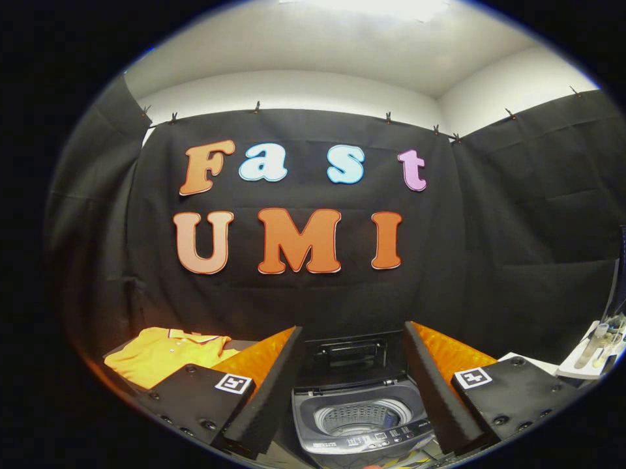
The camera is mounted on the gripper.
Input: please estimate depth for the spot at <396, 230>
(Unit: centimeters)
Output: 99.5 cm.
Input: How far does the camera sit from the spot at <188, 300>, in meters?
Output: 0.850 m.
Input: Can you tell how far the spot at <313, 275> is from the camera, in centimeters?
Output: 92.5 cm.
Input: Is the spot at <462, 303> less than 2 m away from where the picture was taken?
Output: Yes.
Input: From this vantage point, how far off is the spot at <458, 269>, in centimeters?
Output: 102.2 cm.
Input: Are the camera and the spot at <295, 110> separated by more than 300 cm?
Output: No.
